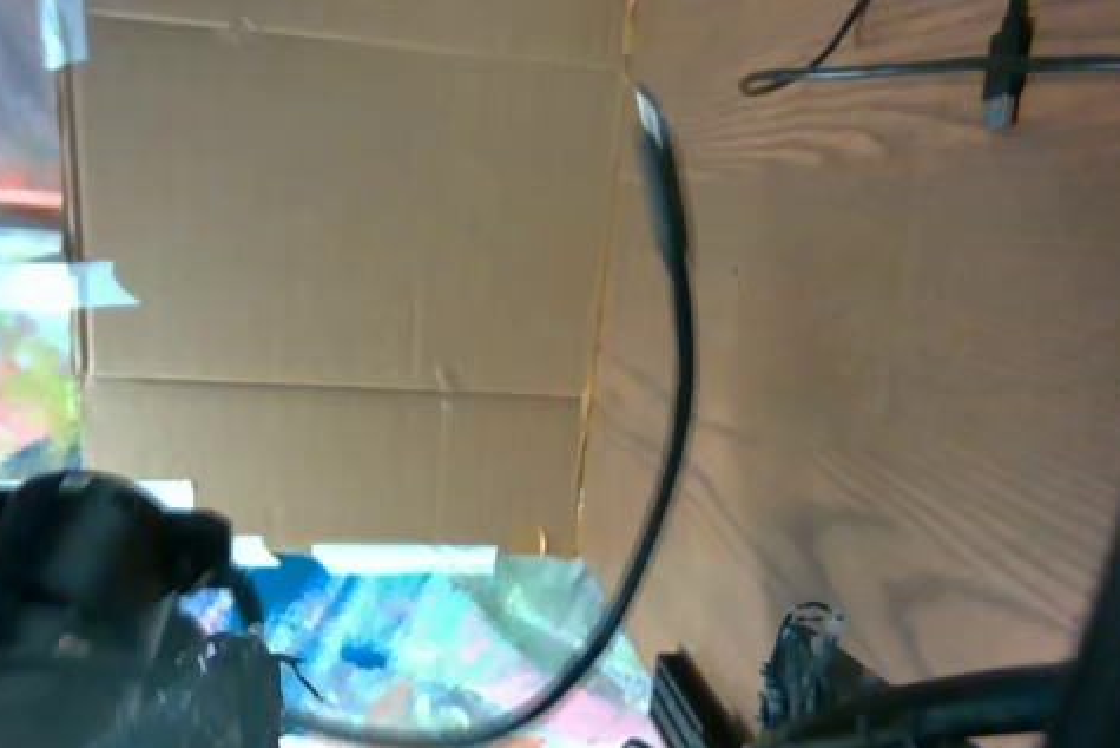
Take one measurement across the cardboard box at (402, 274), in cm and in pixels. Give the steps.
Actual size ≈ 54.6 cm
Endpoints: (119, 274), (597, 274)
Size in pixels = 597 − 119 = 478 px
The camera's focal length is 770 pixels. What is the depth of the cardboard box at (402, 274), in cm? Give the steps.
Distance from the camera = focal length × actual size / size in pixels = 770 × 54.6 / 478 = 88.0 cm
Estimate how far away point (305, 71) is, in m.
0.813
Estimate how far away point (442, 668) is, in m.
1.049
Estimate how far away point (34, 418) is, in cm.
87.4
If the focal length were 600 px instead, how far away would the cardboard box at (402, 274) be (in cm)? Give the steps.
Distance from the camera = focal length × actual size / size in pixels = 600 × 54.6 / 478 = 68.5 cm
